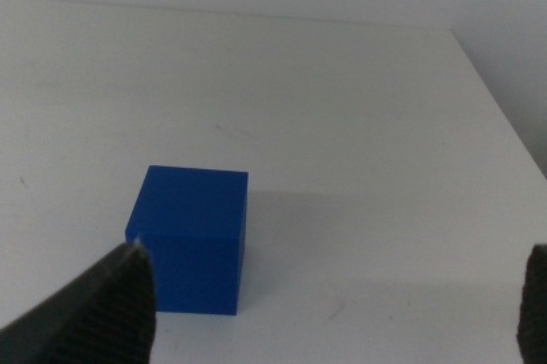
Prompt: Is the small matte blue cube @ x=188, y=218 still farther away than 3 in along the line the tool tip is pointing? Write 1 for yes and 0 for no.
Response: 1

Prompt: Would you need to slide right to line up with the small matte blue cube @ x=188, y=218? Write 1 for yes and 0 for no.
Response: 0

